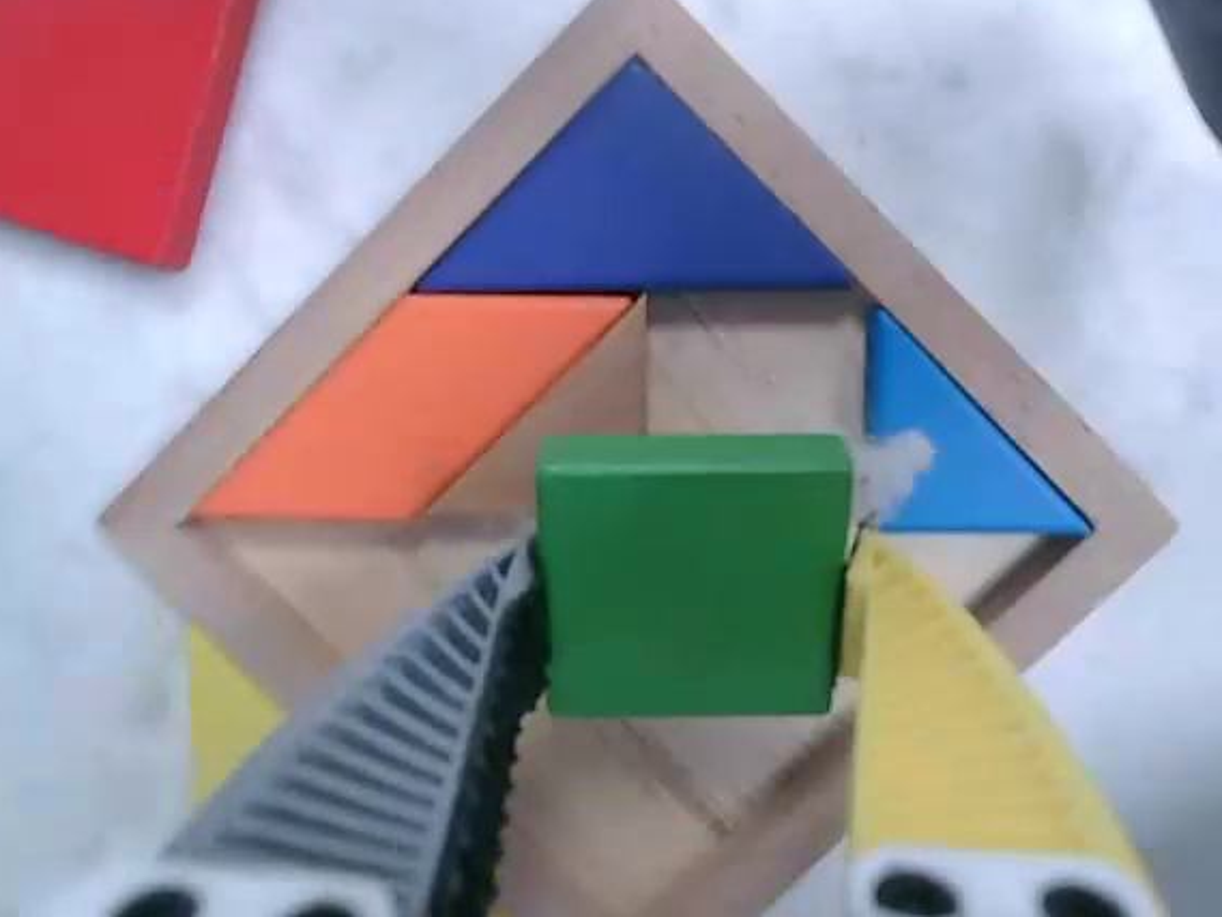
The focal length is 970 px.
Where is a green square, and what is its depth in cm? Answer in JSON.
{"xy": [692, 550], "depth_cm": 11.4}
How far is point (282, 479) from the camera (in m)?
0.16
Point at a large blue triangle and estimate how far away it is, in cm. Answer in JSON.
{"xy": [634, 202], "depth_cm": 15.1}
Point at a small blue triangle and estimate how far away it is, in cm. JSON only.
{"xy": [984, 486], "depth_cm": 15.5}
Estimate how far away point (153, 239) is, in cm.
15.5
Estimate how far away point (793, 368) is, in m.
0.16
